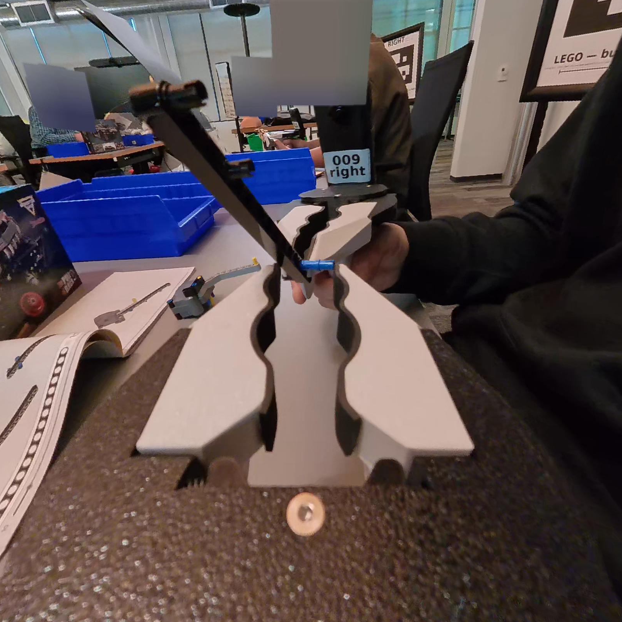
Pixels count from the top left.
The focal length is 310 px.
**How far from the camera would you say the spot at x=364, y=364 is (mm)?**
About 85 mm

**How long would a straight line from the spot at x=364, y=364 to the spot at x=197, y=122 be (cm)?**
About 8.0 cm

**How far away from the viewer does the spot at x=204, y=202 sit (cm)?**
About 60.3 cm

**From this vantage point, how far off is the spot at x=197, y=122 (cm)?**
About 8.2 cm

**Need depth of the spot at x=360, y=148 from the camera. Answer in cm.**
About 25.8 cm

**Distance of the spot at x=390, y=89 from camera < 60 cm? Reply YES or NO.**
NO

